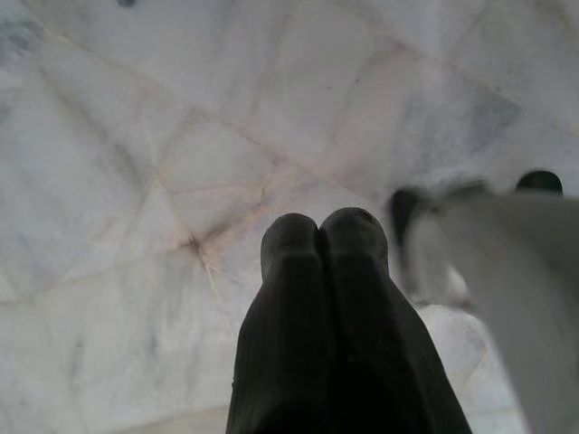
the depth at point (327, 49)? Answer: 0.583 meters
From where this photo was taken, how far away is point (368, 176)? Answer: 0.599 meters
Estimate depth: point (496, 122). Answer: 0.568 meters
Could you estimate how far point (32, 44) is from the camera? Answer: 0.646 meters
What's the range from the camera to point (407, 185)? Answer: 0.595 meters
